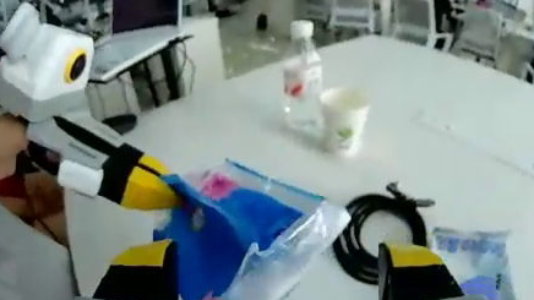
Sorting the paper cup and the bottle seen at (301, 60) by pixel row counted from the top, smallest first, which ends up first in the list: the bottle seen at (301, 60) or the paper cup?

the bottle

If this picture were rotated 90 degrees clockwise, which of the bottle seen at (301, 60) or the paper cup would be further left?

the paper cup

